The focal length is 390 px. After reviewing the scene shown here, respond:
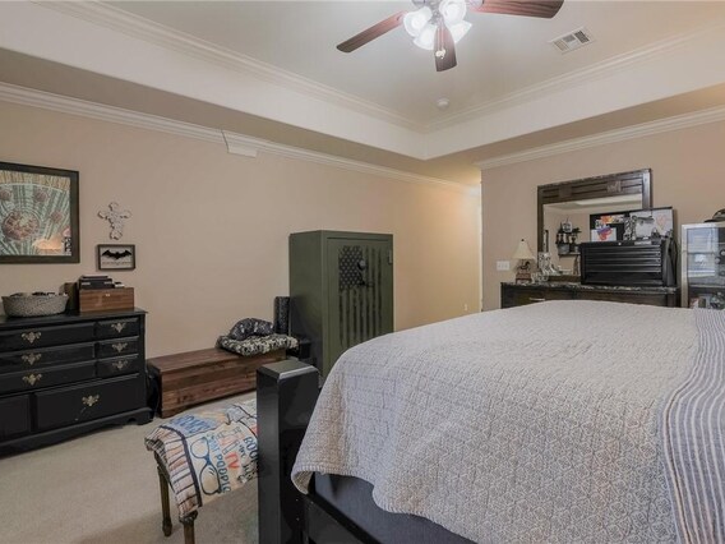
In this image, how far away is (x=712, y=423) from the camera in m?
0.63

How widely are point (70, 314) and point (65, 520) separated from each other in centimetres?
135

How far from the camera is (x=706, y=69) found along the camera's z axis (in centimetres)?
279

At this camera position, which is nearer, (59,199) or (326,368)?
(59,199)

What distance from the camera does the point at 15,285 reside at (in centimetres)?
275

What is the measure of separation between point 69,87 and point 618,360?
3547 mm

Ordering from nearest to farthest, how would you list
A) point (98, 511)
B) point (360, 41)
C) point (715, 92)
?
point (98, 511)
point (360, 41)
point (715, 92)

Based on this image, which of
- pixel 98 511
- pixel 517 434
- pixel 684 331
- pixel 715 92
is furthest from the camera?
pixel 715 92

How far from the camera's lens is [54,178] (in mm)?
2869

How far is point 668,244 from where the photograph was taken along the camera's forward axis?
326 centimetres

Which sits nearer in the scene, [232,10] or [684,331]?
[684,331]

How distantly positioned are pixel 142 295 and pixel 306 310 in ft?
4.78

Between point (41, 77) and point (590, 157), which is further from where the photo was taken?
point (590, 157)

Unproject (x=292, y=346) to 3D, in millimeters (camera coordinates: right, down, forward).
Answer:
(-650, 699, 3652)

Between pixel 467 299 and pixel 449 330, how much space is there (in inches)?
204

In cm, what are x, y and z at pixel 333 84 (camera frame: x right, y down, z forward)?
(-26, -168, 350)

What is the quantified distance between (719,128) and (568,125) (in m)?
1.17

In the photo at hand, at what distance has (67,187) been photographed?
2919 millimetres

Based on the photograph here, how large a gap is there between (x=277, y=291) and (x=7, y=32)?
269cm

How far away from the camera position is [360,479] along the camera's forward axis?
115 cm

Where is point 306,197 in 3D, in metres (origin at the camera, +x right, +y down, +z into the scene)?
(-0.62, -0.84, 4.36)

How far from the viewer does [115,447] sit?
97.8 inches

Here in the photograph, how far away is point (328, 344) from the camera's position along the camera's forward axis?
12.3 ft
